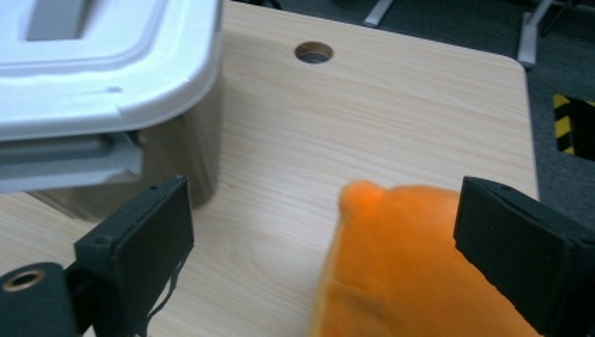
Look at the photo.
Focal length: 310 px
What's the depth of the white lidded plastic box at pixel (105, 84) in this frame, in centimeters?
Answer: 14 cm
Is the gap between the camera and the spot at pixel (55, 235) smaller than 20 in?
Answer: Yes
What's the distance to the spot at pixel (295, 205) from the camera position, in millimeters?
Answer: 256 mm
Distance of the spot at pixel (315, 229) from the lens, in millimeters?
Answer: 243 mm
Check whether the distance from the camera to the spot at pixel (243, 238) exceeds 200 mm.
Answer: Yes
